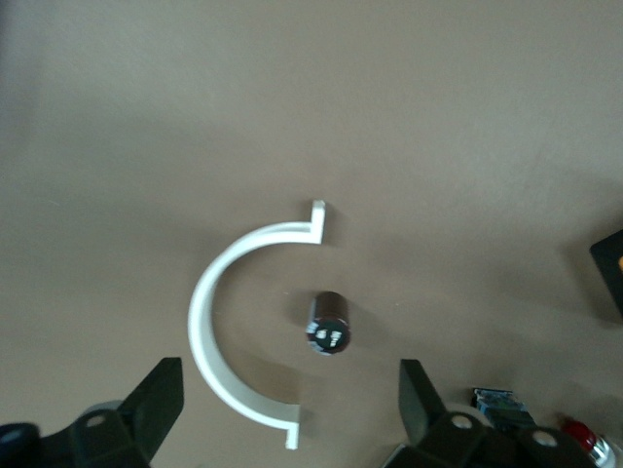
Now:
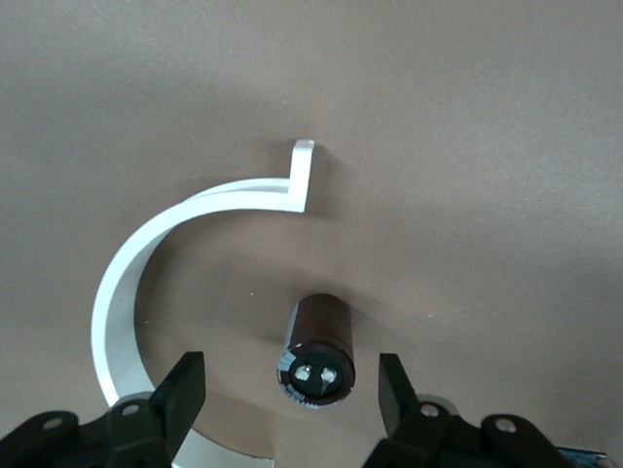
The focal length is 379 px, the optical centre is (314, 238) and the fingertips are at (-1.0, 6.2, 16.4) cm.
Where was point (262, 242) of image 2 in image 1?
[292, 261]
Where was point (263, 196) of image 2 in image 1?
[294, 234]
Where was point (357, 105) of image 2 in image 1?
[350, 179]
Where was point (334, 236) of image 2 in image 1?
[337, 257]
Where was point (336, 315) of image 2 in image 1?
[339, 303]
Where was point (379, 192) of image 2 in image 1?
[363, 230]
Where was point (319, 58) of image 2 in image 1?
[326, 153]
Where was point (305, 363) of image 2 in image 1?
[322, 328]
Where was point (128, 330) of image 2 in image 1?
[208, 318]
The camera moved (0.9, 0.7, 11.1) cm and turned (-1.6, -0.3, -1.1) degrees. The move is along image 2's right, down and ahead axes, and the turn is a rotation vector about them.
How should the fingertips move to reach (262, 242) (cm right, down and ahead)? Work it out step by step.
In image 1: (292, 261)
Lens distortion: small
Without the rotation = (292, 261) rotated by (1.6, 0.3, 1.1) degrees = (294, 250)
Disparity in x = 294 - 262 = 32 px
Pixels from centre = 294 - 314 = -20 px
Depth = (focal length * move right - pixels from centre * move ahead) / disparity = (379 * 0.9 - (-20) * 11.1) / 32 = (341.1 - (-222)) / 32 = 563.1 / 32 = 17.6 cm
Right of the camera = (x - centre x) * depth / focal length = (262 - 314) * 17.6 / 379 = -2.4 cm
Down from the camera = (y - centre y) * depth / focal length = (242 - 238) * 17.6 / 379 = 0.2 cm
Offset = (right, down, depth) - fingertips = (-2.4, 0.2, 17.6) - (-1.0, 6.2, 16.4) = (-1.4, -6.0, 1.2) cm
Between the fingers? no
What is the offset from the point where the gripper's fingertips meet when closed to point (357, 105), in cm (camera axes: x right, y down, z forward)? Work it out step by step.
In image 1: (350, 179)
Lens distortion: small
Without the rotation = (350, 179) rotated by (1.6, 0.3, 1.1) degrees = (353, 169)
Disparity in y = 169 - 105 = 64 px
Pixels from centre = 169 - 238 = -69 px
Depth = (focal length * move down - pixels from centre * move ahead) / disparity = (379 * 0.7 - (-69) * 11.1) / 64 = (265.3 - (-765.9)) / 64 = 1031.2 / 64 = 16.1 cm
Right of the camera = (x - centre x) * depth / focal length = (357 - 314) * 16.1 / 379 = 1.8 cm
Down from the camera = (y - centre y) * depth / focal length = (105 - 238) * 16.1 / 379 = -5.6 cm
Offset = (right, down, depth) - fingertips = (1.8, -5.6, 16.1) - (-1.0, 6.2, 16.4) = (2.8, -11.8, -0.3) cm
Between the fingers? no
